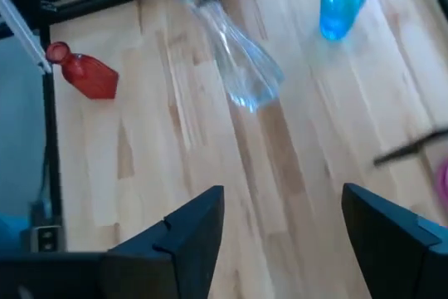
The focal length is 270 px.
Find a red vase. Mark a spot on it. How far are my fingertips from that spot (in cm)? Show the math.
Where the fingertips would meet: pixel (284, 195), depth ~ 10.9 cm
Red vase: pixel (88, 74), depth ~ 43.8 cm
Forward = object depth - fingertip depth = 43.8 - 10.9 = 32.9 cm
Right of the fingertips ~ -29.1 cm
Down from the fingertips ~ -14.2 cm
Distance = sqrt(forward**2 + right**2 + down**2) = sqrt(32.9**2 + (-29.1)**2 + (-14.2)**2) = 46.2 cm
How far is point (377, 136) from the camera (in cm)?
43.2
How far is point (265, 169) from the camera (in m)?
0.437
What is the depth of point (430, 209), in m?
0.400
